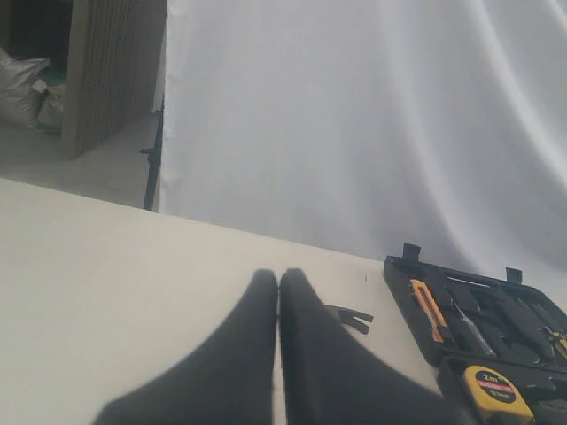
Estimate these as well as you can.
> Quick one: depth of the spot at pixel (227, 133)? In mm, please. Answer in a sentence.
Seen from the camera, the spot at pixel (227, 133) lies at a depth of 700 millimetres.
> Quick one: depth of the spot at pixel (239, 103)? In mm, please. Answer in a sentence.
Seen from the camera, the spot at pixel (239, 103) lies at a depth of 680 millimetres.
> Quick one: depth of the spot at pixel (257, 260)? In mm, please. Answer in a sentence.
Seen from the camera, the spot at pixel (257, 260) lies at a depth of 501 millimetres.
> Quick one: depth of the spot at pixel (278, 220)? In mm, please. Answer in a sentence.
Seen from the camera, the spot at pixel (278, 220) lies at a depth of 750 millimetres.
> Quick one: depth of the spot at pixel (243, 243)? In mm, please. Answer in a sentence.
Seen from the camera, the spot at pixel (243, 243) lies at a depth of 528 millimetres.
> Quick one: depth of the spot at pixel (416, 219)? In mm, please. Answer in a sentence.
Seen from the camera, the spot at pixel (416, 219) lies at a depth of 719 millimetres.
